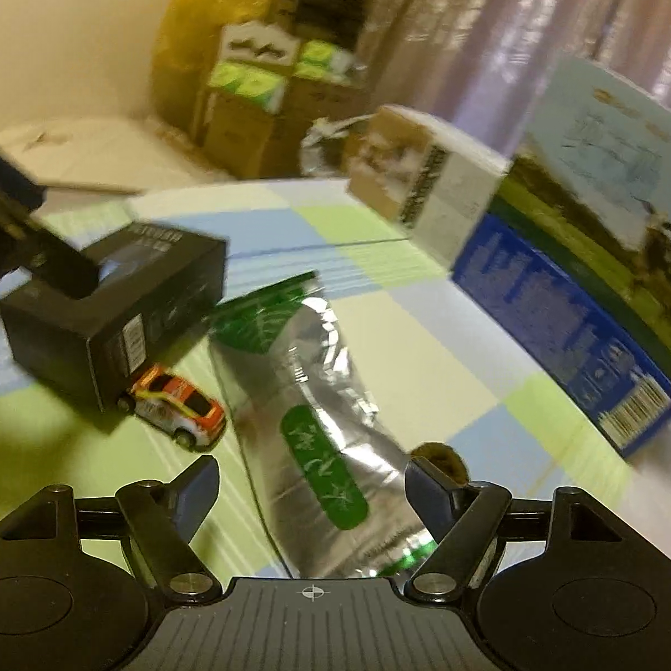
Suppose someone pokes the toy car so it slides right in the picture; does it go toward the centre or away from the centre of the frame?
Toward the centre.
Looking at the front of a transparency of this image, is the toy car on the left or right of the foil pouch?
Left.
